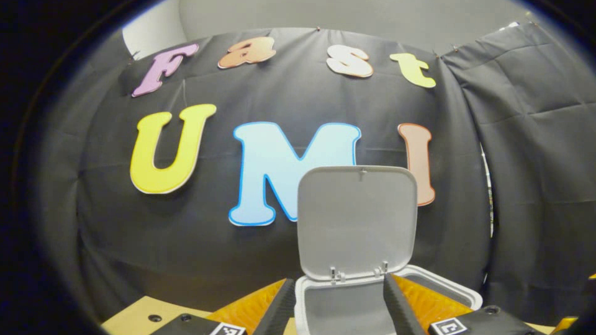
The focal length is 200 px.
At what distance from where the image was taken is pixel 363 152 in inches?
26.13

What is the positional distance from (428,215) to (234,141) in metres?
0.77

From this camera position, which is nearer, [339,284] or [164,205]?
[339,284]

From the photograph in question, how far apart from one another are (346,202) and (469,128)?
3.211 ft

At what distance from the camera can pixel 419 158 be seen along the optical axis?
666mm

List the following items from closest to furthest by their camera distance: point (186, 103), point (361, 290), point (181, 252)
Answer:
1. point (361, 290)
2. point (181, 252)
3. point (186, 103)

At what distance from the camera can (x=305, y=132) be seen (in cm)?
67.7

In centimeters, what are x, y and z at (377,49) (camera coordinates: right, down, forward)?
(39.8, -78.7, 88.6)

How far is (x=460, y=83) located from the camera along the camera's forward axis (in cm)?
88.5

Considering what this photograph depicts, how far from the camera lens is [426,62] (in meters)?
0.92

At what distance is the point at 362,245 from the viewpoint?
318 millimetres

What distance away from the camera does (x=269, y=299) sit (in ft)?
0.33

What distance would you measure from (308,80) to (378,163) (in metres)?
0.47

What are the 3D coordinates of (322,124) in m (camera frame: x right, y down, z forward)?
(0.082, -0.176, 0.690)

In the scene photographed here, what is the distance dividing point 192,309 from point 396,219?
791 mm

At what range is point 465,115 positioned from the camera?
78.8cm

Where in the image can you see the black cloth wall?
(546, 167)

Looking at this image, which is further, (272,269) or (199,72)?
(199,72)
